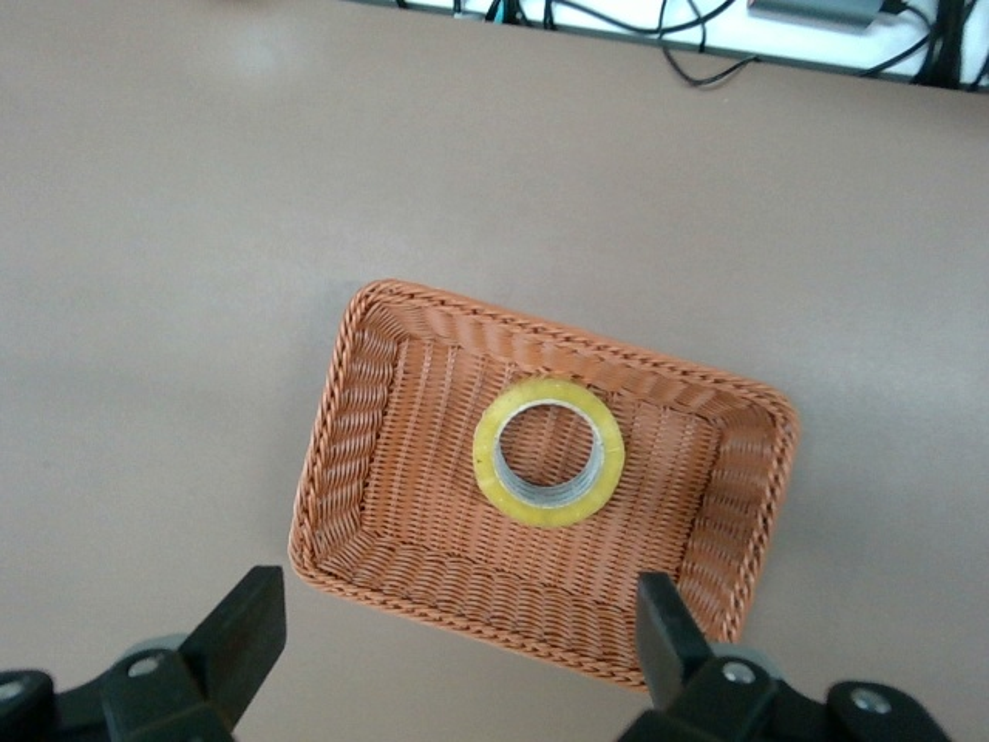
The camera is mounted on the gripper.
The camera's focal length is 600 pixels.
Query: Could the robot's hand less easily wrap fully around the brown basket at [396, 532] than around the tape?
Result: yes
Query: Scanned at equal distance, which of the tape or the brown basket at [396, 532] would fill fewer pixels of a time-of-flight sensor's image?
Result: the tape
